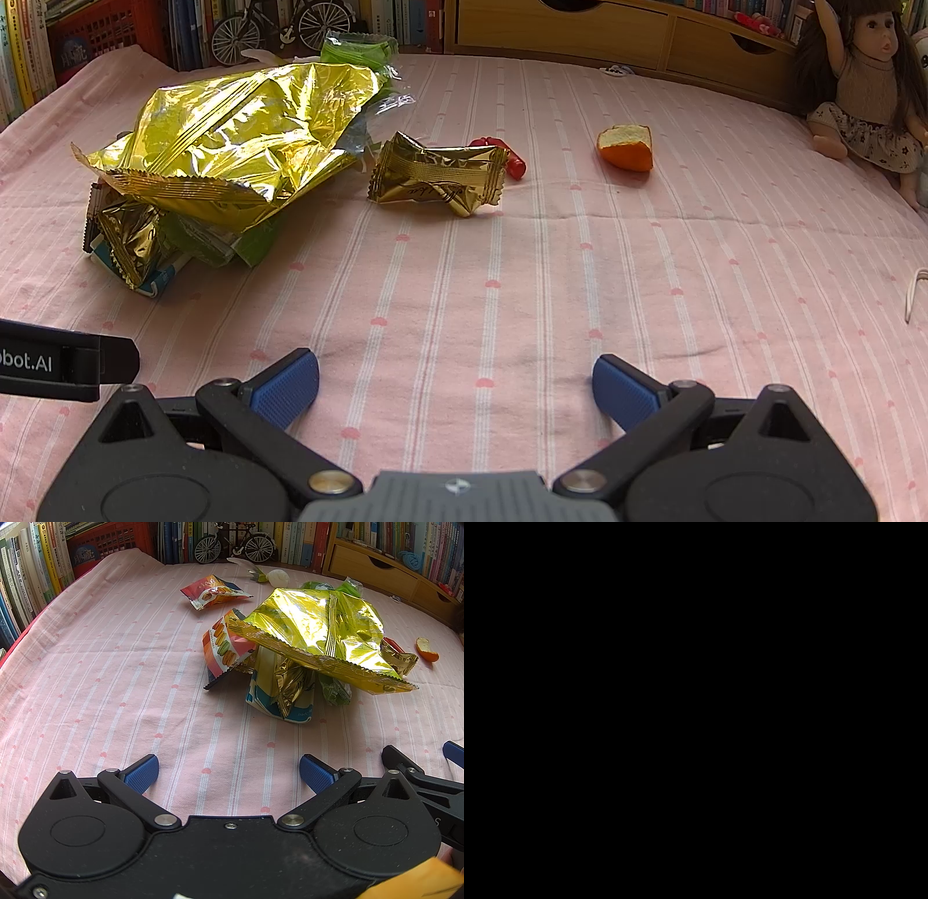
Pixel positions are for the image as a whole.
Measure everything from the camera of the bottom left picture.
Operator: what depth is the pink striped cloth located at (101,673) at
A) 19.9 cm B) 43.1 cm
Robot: A
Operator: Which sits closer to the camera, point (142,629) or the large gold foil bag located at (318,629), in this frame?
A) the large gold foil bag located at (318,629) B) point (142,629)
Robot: A
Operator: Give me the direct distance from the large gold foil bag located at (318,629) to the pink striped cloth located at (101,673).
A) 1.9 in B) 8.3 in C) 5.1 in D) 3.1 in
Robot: B
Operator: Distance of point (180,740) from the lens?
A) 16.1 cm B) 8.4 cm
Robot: A
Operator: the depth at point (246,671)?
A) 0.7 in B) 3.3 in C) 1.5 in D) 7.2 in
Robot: D
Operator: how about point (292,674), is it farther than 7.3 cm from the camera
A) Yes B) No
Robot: A
